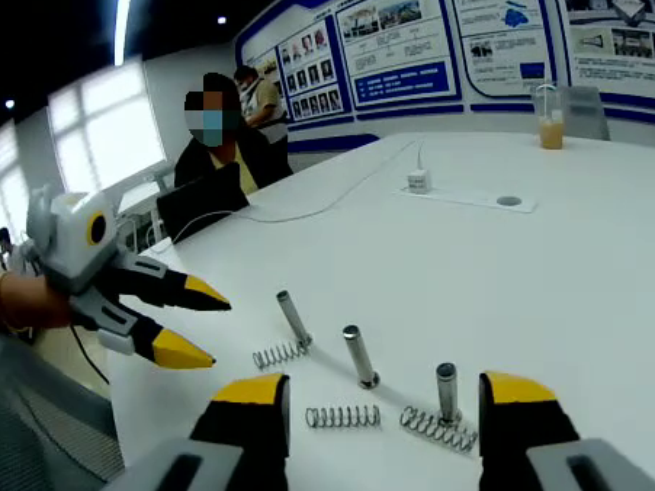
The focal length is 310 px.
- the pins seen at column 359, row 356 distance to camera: 20 cm
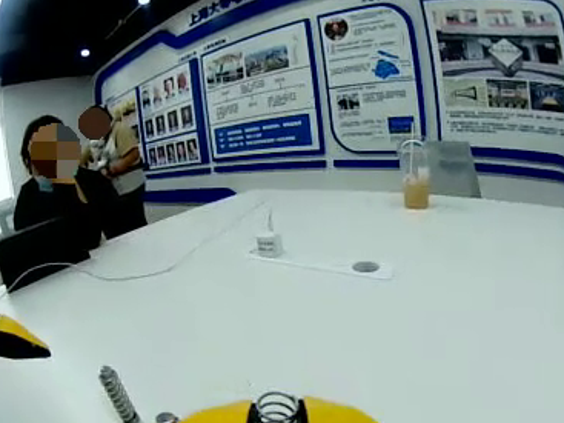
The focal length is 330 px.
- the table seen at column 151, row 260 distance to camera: 60 cm
